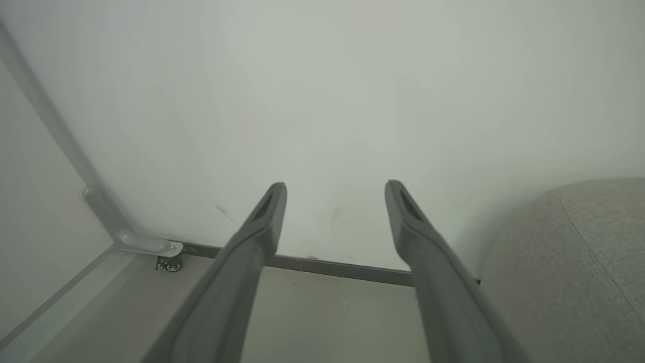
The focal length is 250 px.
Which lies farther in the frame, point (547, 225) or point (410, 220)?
point (547, 225)

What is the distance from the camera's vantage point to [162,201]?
0.602 m

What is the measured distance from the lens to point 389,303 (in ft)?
1.743

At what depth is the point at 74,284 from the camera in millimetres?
562

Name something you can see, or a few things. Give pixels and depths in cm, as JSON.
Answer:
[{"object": "grey upholstered seat", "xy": [569, 273], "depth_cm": 21.4}]

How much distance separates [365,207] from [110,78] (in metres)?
0.517

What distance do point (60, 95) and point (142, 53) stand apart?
0.272m

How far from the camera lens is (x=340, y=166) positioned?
0.419m

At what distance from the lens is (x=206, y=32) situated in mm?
347

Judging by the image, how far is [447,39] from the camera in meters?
0.280

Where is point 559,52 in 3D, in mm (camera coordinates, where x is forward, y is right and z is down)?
(256, 255, -137)

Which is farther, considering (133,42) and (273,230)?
(133,42)

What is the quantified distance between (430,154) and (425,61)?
0.128 meters

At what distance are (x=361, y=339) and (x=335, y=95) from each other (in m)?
0.448

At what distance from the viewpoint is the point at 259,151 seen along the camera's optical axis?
0.444 meters

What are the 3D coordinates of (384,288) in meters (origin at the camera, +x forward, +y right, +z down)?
(0.560, 0.140, 0.244)

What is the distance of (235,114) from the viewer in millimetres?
413

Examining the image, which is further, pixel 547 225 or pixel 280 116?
pixel 280 116
